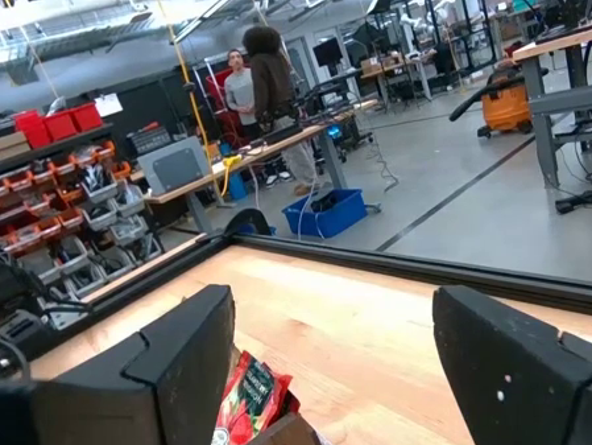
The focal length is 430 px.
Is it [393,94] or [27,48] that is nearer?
[27,48]

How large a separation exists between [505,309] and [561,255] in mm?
2062

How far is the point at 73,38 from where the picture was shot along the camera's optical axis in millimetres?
4283

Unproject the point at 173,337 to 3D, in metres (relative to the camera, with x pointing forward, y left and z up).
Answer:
(0.072, 0.021, -0.019)

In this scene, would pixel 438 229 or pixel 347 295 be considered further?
pixel 438 229

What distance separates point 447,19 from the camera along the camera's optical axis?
15.600 ft

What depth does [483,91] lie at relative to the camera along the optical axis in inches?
139.14

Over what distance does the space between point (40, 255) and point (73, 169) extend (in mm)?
469

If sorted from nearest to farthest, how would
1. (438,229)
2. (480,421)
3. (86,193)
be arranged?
(480,421) < (86,193) < (438,229)

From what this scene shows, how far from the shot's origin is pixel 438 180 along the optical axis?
3.26 meters

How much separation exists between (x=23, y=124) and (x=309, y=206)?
6.049ft

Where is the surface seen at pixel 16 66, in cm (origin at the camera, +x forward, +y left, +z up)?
(416.7, 276.0, 153.5)

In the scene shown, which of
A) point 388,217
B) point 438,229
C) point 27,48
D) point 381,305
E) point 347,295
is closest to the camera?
point 381,305

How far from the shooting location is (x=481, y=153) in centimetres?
344.8

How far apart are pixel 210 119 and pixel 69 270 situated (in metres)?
1.81

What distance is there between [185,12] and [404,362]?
5114 millimetres

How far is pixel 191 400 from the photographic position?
0.237 feet

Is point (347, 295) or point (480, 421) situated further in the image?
point (347, 295)

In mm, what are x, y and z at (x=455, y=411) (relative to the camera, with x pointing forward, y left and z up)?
(309, -115, -136)

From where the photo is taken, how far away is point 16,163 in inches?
80.20

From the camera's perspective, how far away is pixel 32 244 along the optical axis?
2123 mm

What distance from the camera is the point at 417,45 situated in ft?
16.03

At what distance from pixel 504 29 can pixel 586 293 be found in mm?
5074
